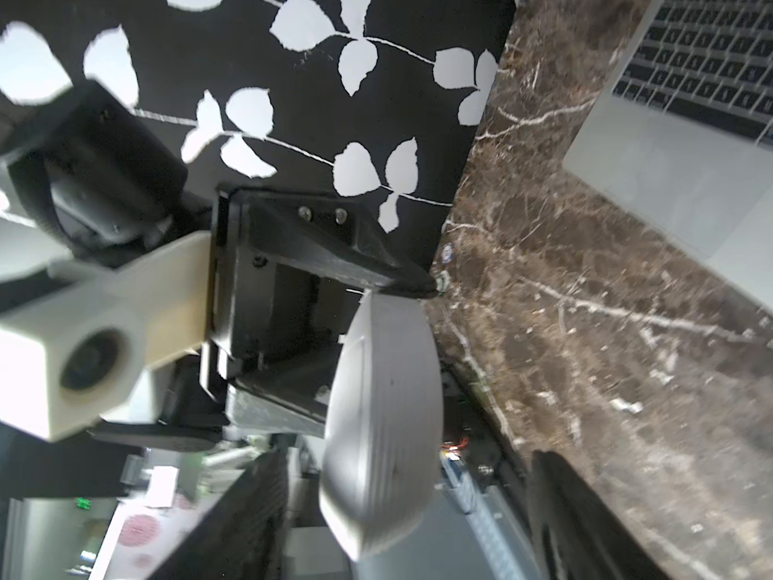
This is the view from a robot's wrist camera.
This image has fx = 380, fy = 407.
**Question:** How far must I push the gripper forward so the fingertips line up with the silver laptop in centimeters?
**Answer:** about 24.8 cm

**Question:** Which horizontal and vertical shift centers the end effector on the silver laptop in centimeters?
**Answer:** right 28.6 cm, up 2.9 cm

